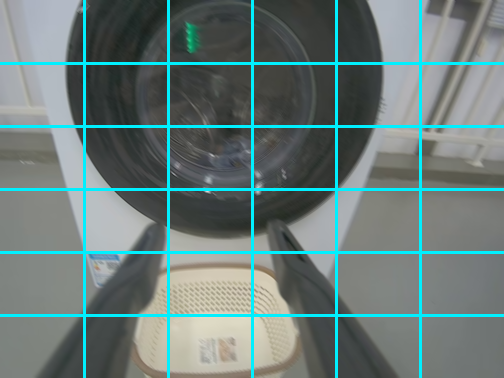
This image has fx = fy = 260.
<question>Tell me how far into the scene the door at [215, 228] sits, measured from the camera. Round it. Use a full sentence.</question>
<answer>In this image, the depth of the door at [215, 228] is roughly 47 centimeters.</answer>
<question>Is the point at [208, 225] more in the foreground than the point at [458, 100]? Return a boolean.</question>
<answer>True</answer>
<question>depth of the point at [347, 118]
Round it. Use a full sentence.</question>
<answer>From the look of it, the point at [347, 118] is 41 centimeters from the camera.</answer>
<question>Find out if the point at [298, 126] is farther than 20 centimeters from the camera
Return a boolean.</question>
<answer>True</answer>
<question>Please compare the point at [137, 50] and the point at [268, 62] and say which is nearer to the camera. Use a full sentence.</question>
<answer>Measured from the camera, the closer of the point at [137, 50] and the point at [268, 62] is the point at [137, 50].</answer>
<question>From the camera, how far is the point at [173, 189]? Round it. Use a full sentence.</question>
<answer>The camera's distance to the point at [173, 189] comes out to 44 centimeters.</answer>
